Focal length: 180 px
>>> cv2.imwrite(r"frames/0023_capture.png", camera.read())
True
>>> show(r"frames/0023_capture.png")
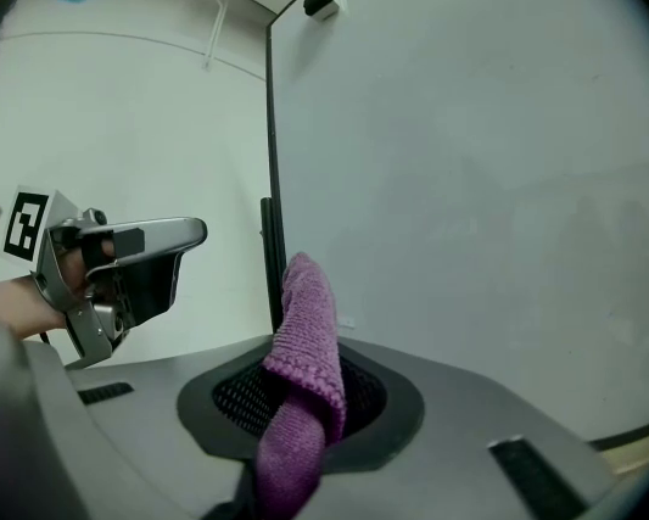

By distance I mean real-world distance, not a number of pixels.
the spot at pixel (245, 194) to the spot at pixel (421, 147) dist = 70.2 centimetres
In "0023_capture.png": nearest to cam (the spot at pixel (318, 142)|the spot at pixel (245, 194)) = the spot at pixel (318, 142)
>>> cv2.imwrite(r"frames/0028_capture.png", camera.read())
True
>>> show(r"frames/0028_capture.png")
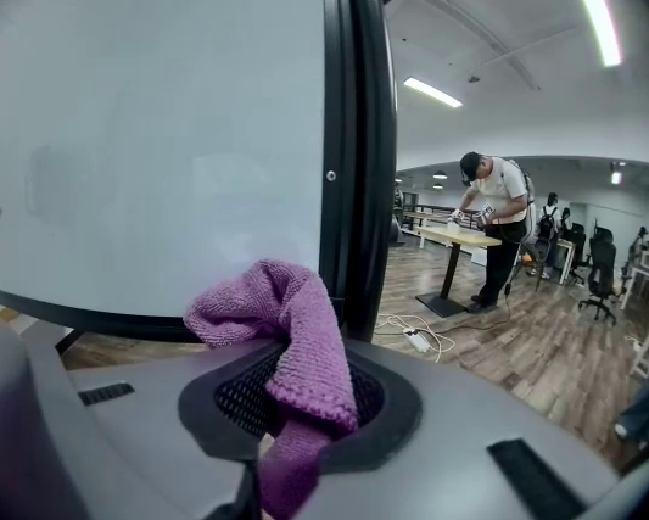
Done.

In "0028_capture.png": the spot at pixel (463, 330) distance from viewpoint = 118.0 centimetres
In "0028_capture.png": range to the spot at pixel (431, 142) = 342.6 centimetres
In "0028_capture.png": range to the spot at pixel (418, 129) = 337.9 centimetres
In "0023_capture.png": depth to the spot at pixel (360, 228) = 18.2 centimetres
